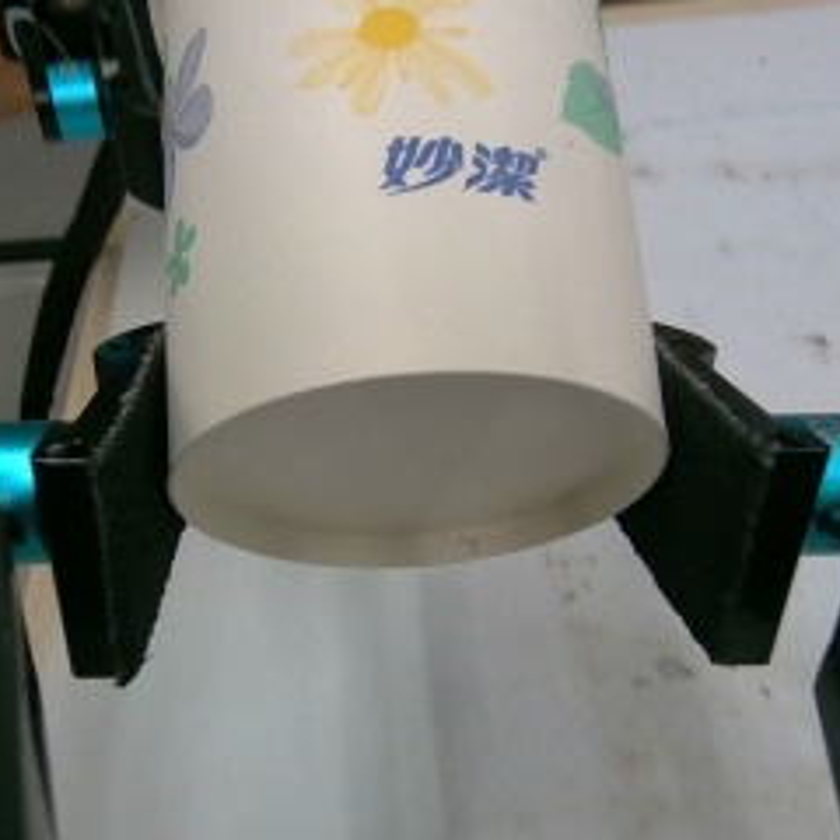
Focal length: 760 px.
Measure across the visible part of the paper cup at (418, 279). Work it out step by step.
True span ~ 5.2 cm
Endpoints: (170, 286), (638, 274)
Span in pixels = sqrt((638 - 170)**2 + (286 - 274)**2) = 468 px
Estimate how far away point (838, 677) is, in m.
0.075
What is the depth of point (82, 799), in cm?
18.0
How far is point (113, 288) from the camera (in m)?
0.331
